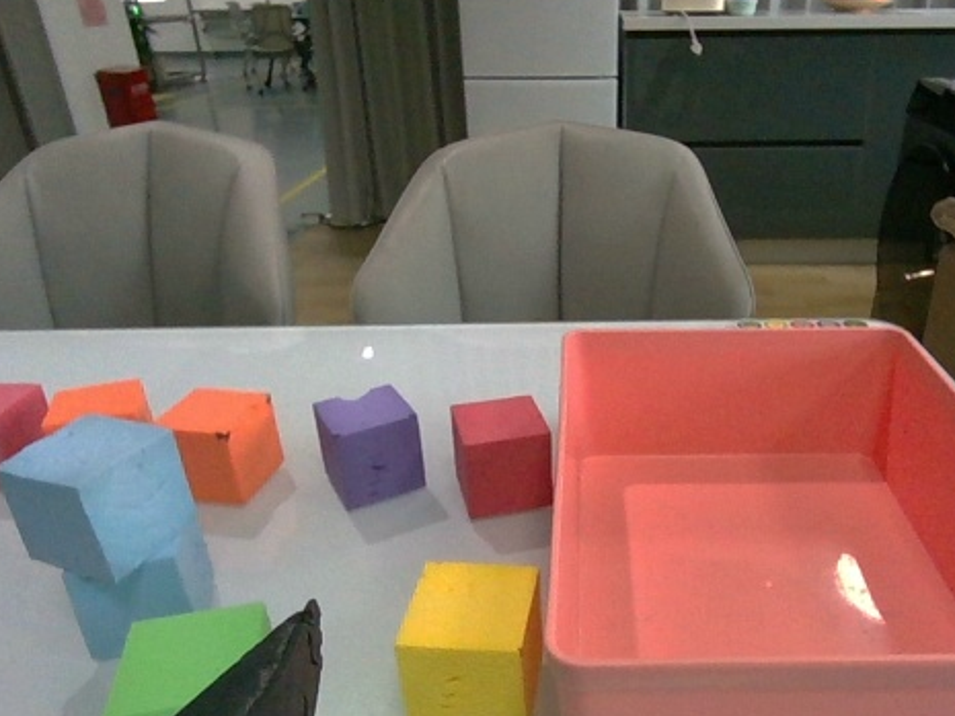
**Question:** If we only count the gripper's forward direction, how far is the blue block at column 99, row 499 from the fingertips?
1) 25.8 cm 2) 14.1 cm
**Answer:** 1)

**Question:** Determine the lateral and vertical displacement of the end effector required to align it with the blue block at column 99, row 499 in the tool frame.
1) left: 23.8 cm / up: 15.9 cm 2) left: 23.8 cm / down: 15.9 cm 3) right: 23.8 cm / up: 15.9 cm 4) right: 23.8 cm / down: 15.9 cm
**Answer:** 2)

